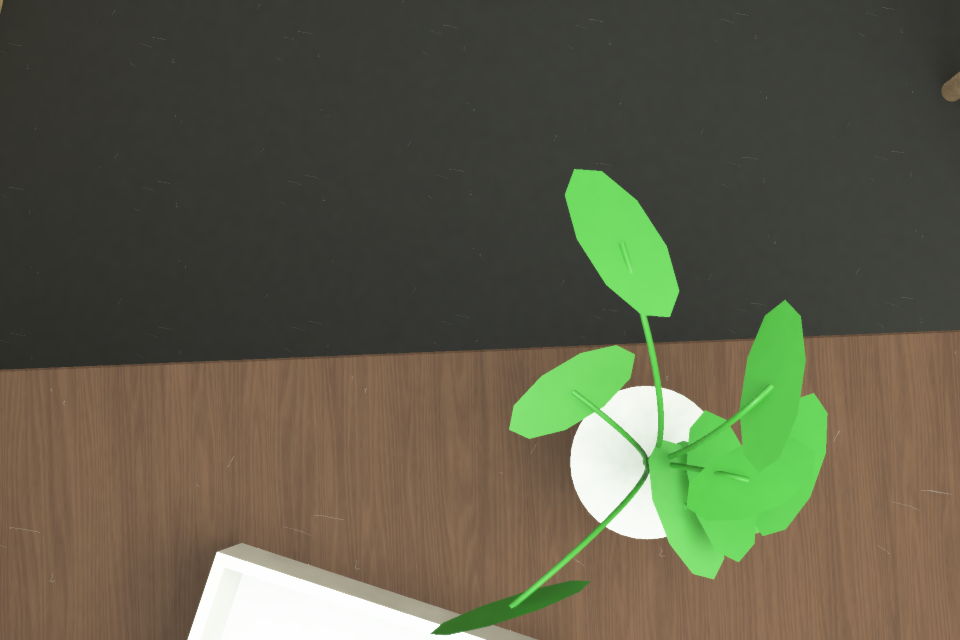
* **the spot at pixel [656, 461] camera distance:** 108 cm
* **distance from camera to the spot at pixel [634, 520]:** 119 cm
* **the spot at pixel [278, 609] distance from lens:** 129 cm
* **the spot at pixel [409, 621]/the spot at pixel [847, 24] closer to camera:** the spot at pixel [409, 621]
